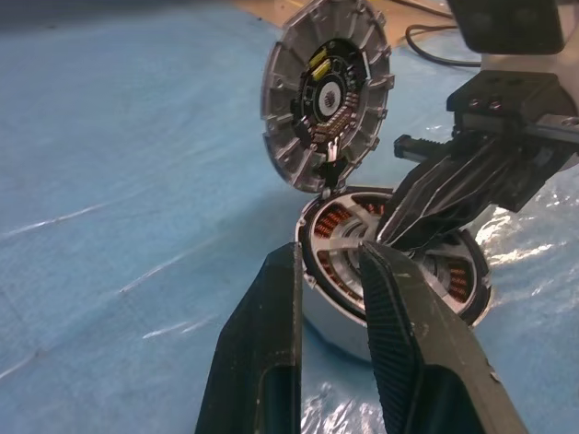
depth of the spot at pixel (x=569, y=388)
roughly 16.9 centimeters
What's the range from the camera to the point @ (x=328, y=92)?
roughly 17.7 centimeters
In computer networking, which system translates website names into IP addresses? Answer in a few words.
The Domain Name System (DNS)
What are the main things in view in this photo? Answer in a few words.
Gripper jaws, an opened motor-like device, another dark tool, a cable, blue sheeting
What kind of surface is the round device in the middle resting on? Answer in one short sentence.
It is resting on a shiny, wrinkled blue sheet.
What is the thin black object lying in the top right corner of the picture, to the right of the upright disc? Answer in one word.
Cable
